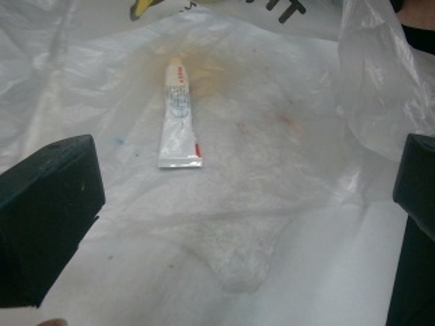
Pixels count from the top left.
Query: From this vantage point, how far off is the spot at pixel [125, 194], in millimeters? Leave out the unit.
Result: 214
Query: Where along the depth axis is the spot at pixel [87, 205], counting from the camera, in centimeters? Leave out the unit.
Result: 7.9
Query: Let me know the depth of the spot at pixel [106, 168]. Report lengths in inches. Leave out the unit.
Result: 8.9
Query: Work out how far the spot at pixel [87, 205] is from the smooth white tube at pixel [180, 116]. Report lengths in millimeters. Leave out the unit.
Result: 191
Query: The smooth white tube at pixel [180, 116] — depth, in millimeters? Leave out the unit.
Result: 263
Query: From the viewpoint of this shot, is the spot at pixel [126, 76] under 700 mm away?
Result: yes
